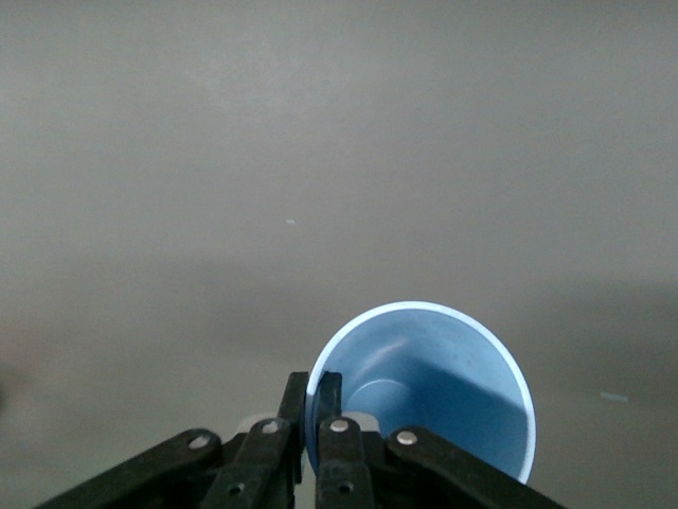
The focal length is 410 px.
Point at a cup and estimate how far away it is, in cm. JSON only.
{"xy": [424, 393], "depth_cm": 21.0}
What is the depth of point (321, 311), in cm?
52.4
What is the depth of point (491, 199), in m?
0.442
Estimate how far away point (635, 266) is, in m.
0.418
